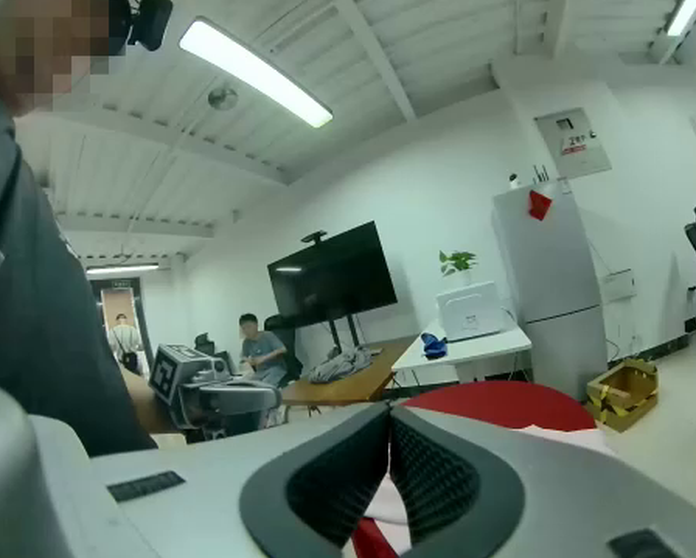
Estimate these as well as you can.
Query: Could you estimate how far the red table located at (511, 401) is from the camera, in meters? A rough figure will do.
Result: 0.47 m, roughly.
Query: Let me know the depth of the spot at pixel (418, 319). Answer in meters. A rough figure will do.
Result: I'd say 2.02 m.
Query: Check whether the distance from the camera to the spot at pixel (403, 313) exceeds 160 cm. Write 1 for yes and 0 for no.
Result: 1
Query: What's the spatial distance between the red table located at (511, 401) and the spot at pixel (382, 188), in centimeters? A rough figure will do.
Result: Around 208 cm.
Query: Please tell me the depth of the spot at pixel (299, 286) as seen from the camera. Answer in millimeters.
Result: Its depth is about 2207 mm.
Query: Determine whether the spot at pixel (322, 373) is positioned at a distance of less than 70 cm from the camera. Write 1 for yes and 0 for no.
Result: 0
